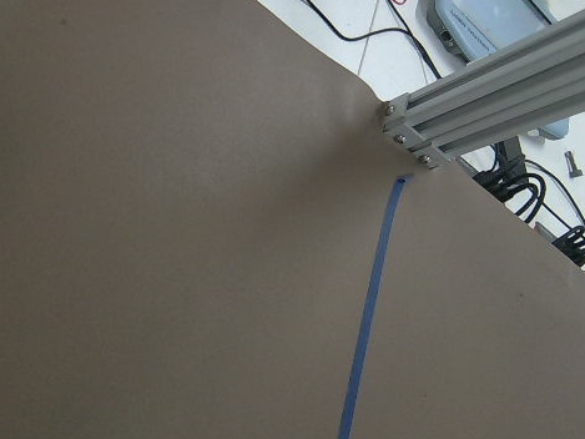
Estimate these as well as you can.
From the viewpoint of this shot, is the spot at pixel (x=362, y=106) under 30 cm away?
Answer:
nope
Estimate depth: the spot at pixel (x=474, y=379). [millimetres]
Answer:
494 mm
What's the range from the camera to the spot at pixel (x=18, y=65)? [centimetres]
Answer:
30.8 cm
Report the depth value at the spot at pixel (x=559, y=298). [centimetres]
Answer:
61.2 cm
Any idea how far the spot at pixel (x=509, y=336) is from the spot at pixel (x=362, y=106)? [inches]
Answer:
9.9 in
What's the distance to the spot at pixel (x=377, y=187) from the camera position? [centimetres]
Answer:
47.1 cm
